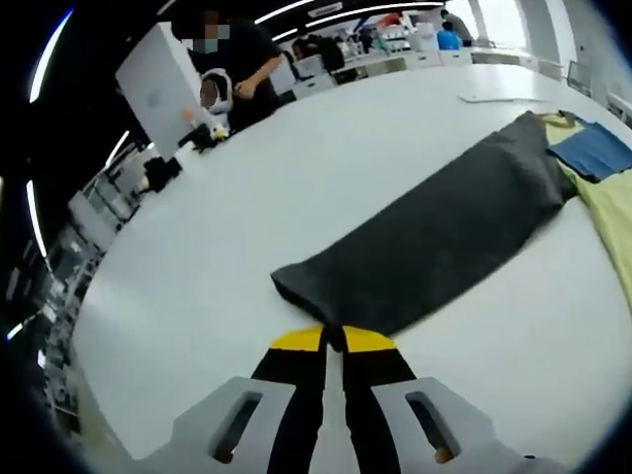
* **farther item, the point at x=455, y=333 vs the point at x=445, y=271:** the point at x=445, y=271
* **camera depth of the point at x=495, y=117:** 0.237 metres
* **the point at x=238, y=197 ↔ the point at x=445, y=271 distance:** 0.358 metres
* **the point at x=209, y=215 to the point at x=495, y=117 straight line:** 0.564 metres
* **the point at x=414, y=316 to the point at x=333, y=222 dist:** 0.130 metres
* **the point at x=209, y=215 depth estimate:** 0.396 metres
